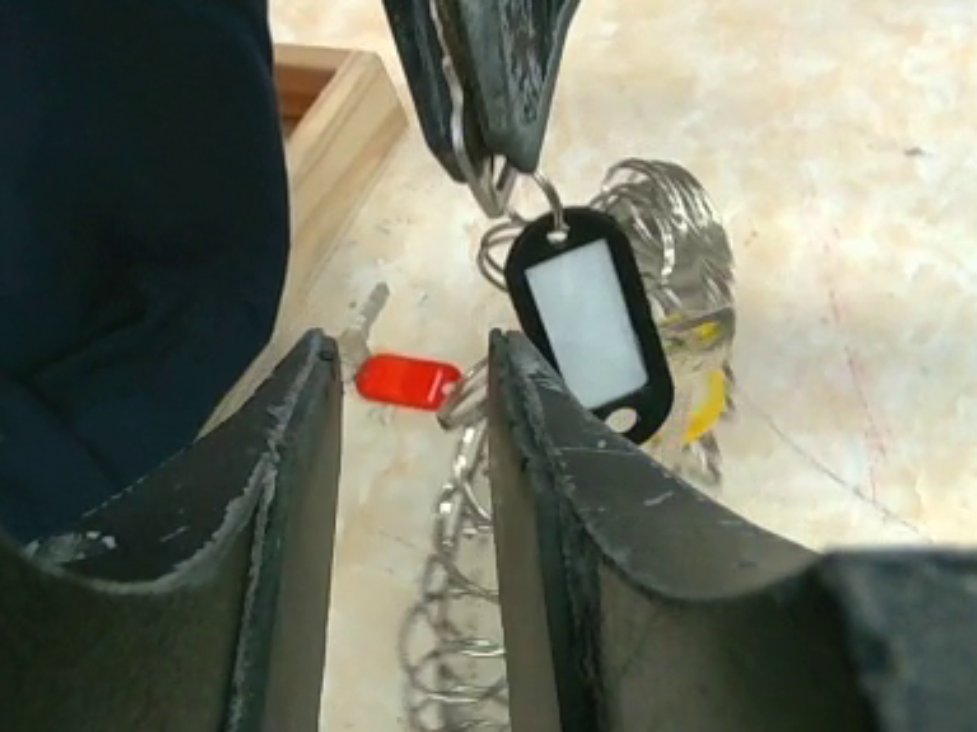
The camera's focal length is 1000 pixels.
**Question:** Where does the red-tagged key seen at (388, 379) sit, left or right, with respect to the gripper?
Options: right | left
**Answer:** left

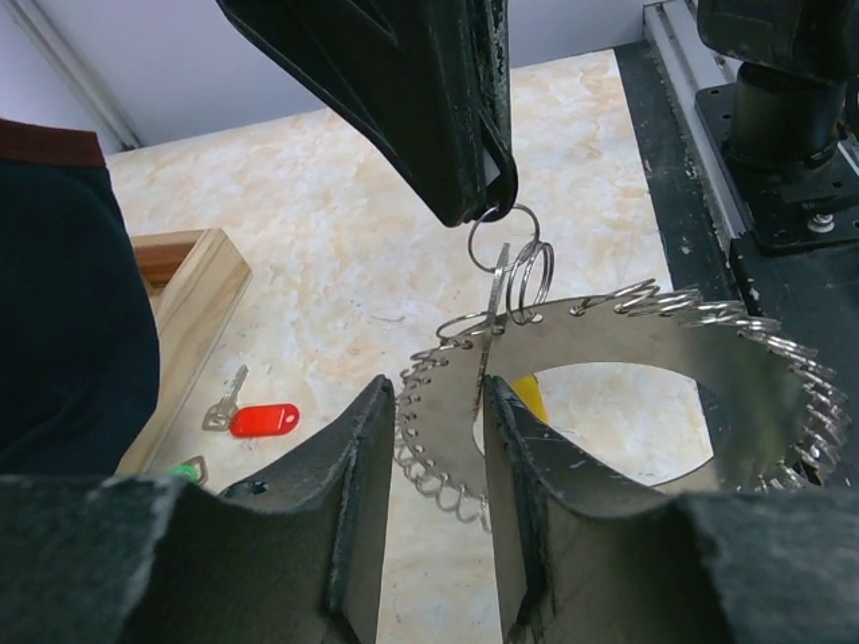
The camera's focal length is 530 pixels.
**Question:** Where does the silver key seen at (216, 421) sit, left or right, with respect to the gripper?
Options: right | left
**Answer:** left

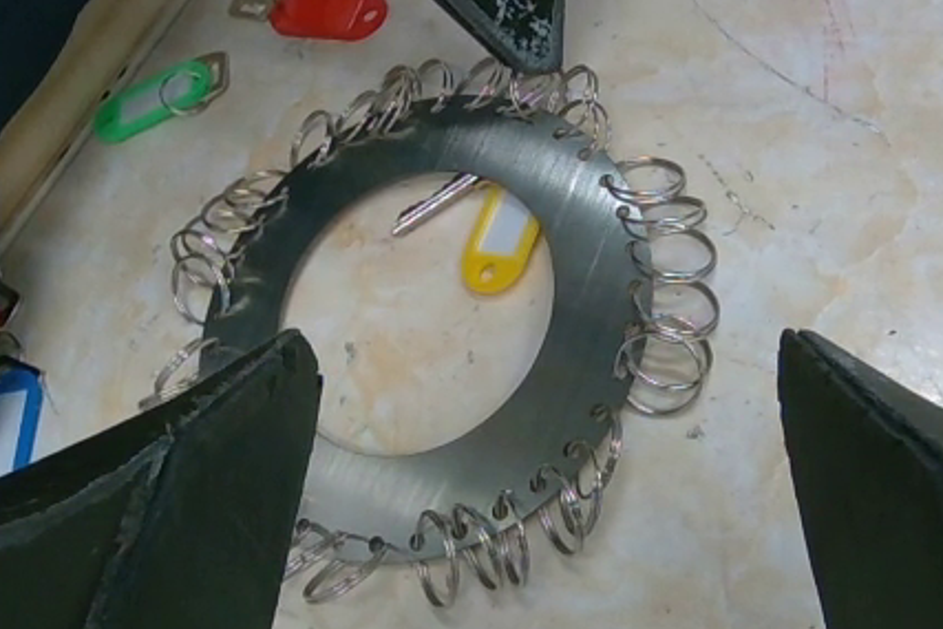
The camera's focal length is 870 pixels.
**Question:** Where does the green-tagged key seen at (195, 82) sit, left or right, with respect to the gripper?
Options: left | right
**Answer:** left

